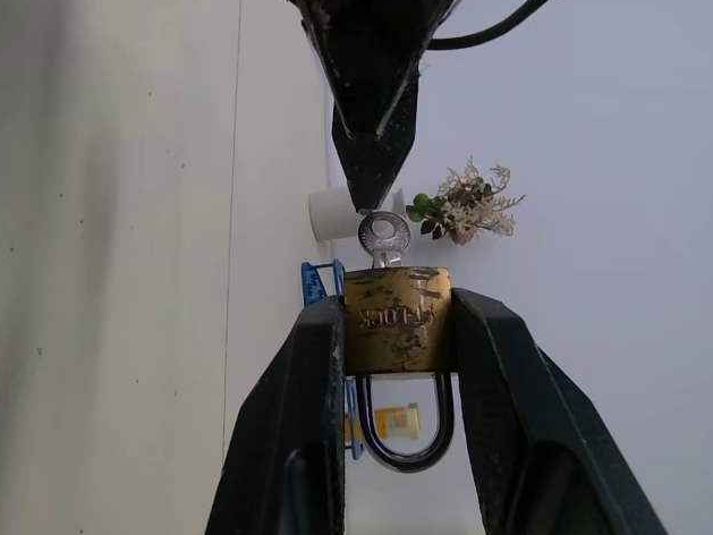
[request] Which is the far one, the point at (17, 93) or the brass padlock at (396, 319)?
[reply] point at (17, 93)
[request] Which is the far one, the point at (61, 322) or the point at (375, 134)?
[reply] point at (61, 322)
[request] Which is the far one, the point at (185, 283) or the point at (230, 158)?
[reply] point at (230, 158)
[request] Which is the far one, the point at (539, 389) or the point at (396, 95)?
[reply] point at (396, 95)
[request] Find the real distance, not the image one, between the brass padlock at (396, 319) and the point at (375, 134). Report lengths in cm. Digits only.
[reply] 4.0
[request] If I drew a straight line from the point at (396, 95) to the point at (230, 158), how long would it be in cm? Digits only.
[reply] 32.0
[request] Determine the distance from the point at (539, 389) to the point at (17, 93). Report lengths in cm. Digits only.
[reply] 21.5
[request] need distance the point at (185, 283) to the point at (61, 322)
Report lengths in cm. Digits only.
[reply] 10.3
